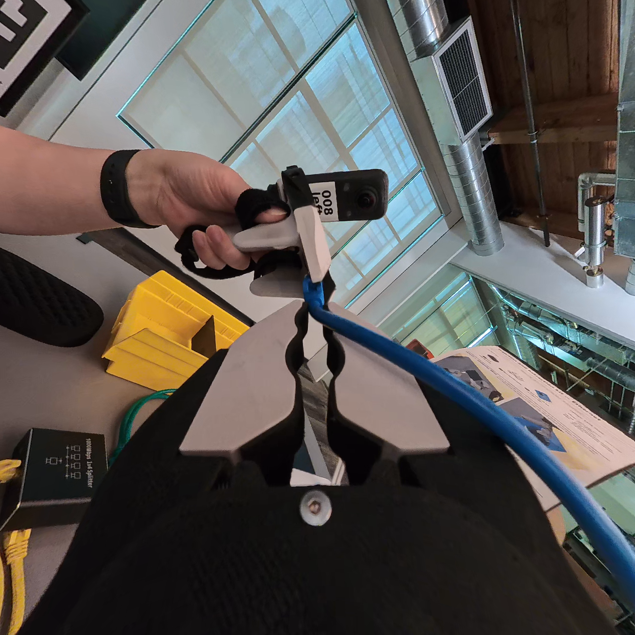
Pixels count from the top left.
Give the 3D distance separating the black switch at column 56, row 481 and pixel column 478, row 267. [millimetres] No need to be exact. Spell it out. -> three thousand seven hundred ninety-four millimetres
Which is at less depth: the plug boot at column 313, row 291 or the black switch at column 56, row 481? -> the plug boot
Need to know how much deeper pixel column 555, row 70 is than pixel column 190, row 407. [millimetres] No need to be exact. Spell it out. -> two thousand forty millimetres
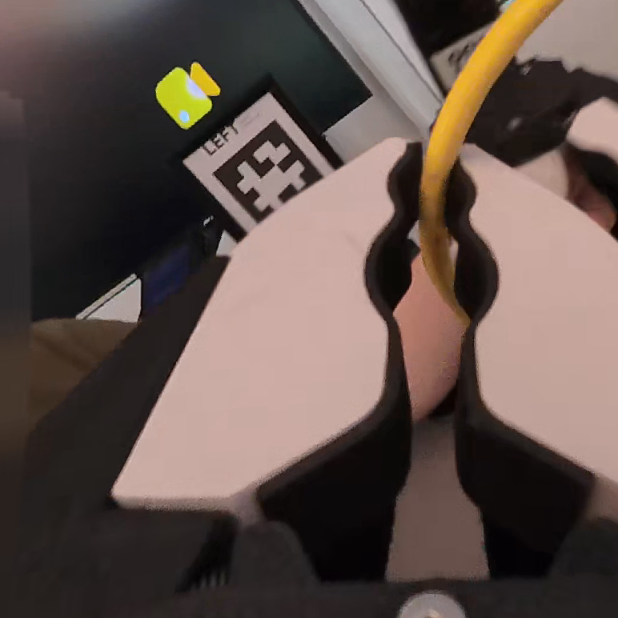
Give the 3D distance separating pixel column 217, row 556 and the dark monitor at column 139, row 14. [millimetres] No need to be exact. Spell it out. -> one thousand eight hundred four millimetres
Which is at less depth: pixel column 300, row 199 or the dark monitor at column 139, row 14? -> pixel column 300, row 199
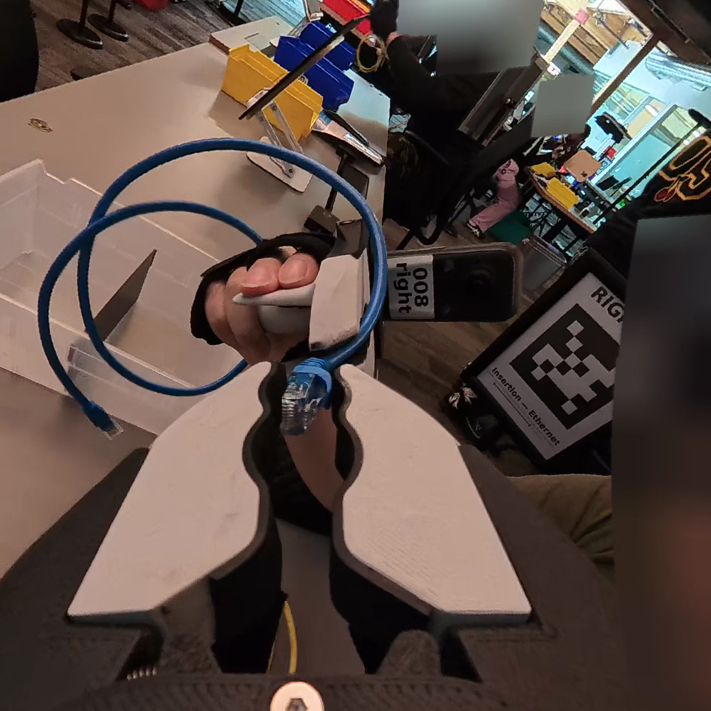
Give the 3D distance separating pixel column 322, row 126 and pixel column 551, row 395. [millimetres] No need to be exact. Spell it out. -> one thousand two hundred forty-two millimetres
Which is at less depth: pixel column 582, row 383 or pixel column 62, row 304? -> pixel column 62, row 304
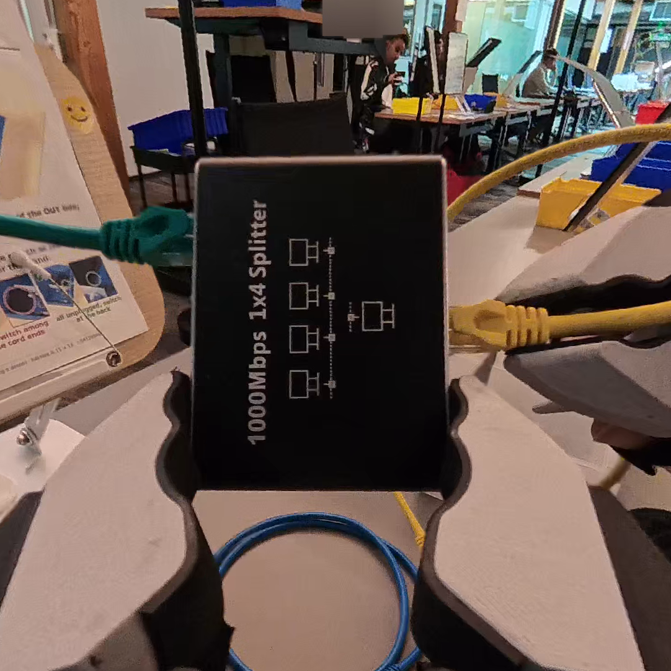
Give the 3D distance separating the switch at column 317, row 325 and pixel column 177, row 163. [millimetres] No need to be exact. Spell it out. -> two thousand four hundred twenty-five millimetres
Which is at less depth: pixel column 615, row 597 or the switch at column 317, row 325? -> pixel column 615, row 597
